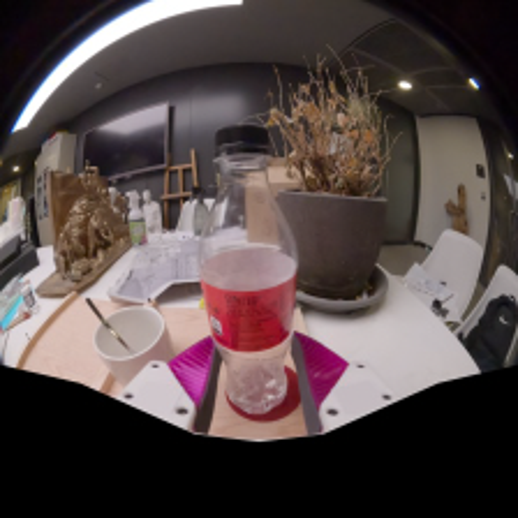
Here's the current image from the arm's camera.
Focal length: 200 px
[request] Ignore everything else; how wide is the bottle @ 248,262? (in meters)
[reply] My estimate is 0.049 meters.
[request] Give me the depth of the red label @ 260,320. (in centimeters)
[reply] 10.2 centimeters from the camera.
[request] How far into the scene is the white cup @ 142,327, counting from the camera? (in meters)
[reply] Roughly 0.209 meters from the viewpoint.
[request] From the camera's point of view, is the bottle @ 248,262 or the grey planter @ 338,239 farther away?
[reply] Looks like the grey planter.
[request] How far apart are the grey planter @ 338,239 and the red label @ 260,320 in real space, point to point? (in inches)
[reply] roughly 9.5 inches
